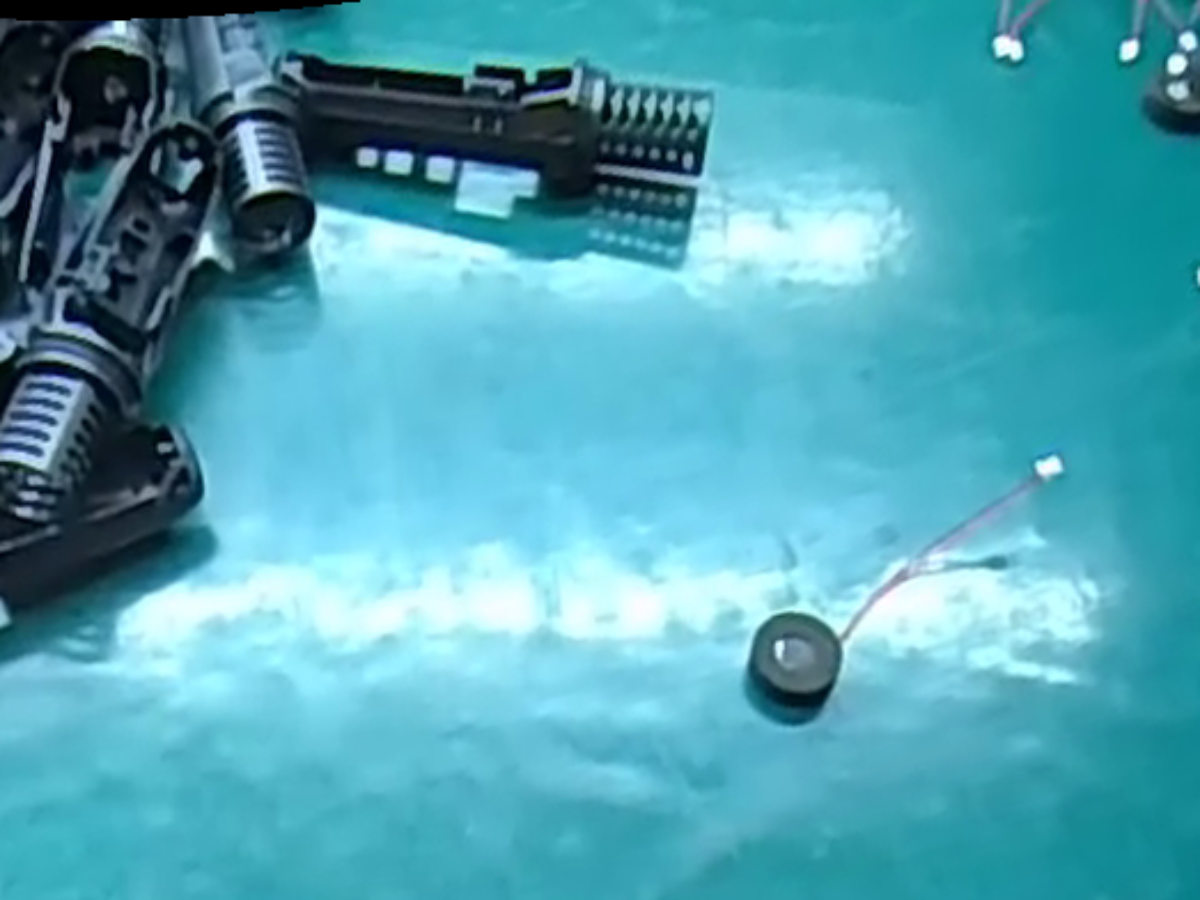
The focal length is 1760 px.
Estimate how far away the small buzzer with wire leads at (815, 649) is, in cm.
42.5
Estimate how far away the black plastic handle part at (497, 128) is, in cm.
48.8
